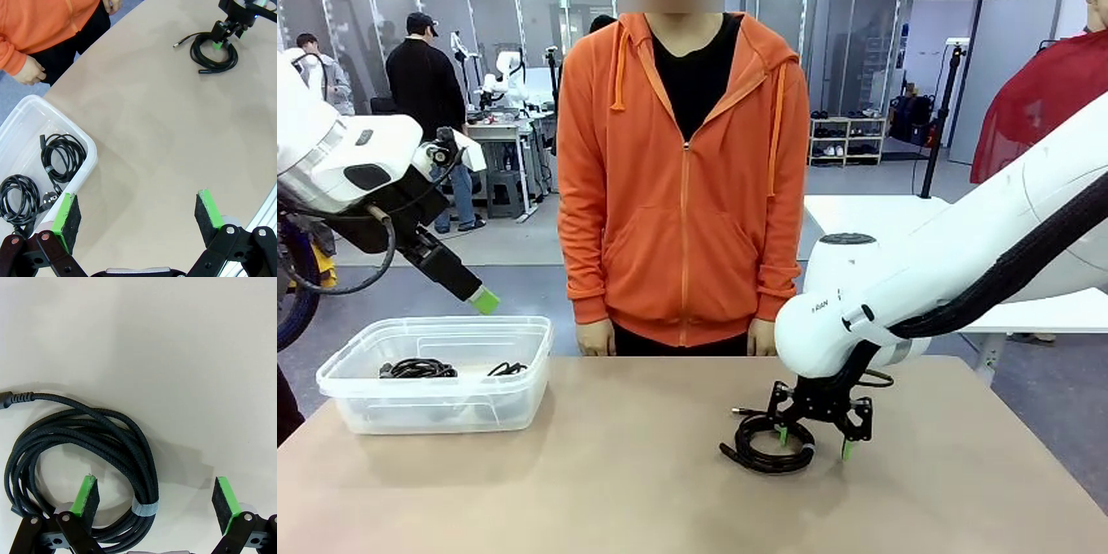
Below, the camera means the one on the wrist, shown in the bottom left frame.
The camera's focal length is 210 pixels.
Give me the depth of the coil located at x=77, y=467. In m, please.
about 0.16 m
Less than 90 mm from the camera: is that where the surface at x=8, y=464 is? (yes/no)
no
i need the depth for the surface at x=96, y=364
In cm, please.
about 13 cm
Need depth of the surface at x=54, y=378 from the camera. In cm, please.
about 13 cm
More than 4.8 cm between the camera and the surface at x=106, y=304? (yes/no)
yes
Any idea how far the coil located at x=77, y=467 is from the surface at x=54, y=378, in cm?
about 7 cm
